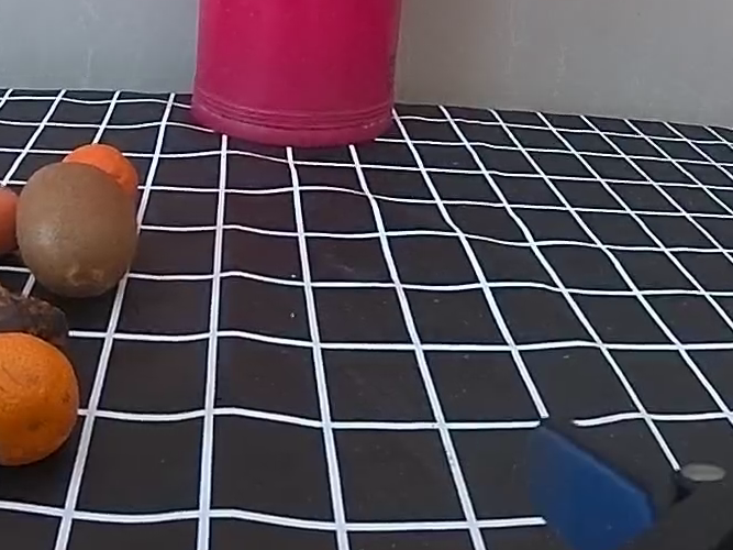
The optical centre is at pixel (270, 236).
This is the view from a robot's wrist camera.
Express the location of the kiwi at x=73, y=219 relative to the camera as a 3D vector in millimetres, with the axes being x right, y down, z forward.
(-73, -3, 303)
